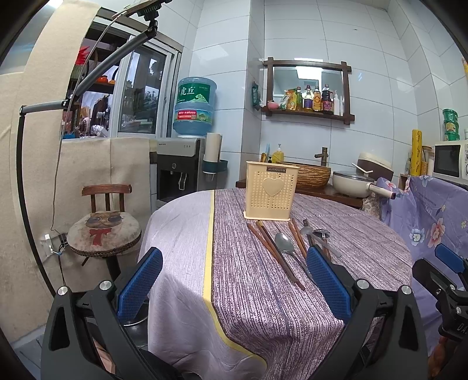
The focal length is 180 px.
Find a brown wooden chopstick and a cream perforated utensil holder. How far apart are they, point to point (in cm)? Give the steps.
Brown wooden chopstick: pixel (290, 224), depth ≈ 44.9 cm
Cream perforated utensil holder: pixel (270, 185), depth ≈ 45.9 cm
Gap in the image plane ≈ 11.5 cm
Depth gap = 45.9 - 44.9 = 1.0 cm
Straight-line distance = √(gap in the image plane² + depth gap²) = √(11.5² + 1.0²) = 11.5 cm
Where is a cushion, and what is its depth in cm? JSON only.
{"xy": [103, 234], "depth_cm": 48.4}
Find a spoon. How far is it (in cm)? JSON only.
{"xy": [283, 242], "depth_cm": 33.2}
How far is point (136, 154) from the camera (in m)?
0.94
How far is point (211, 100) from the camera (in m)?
1.01
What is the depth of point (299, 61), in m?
1.11
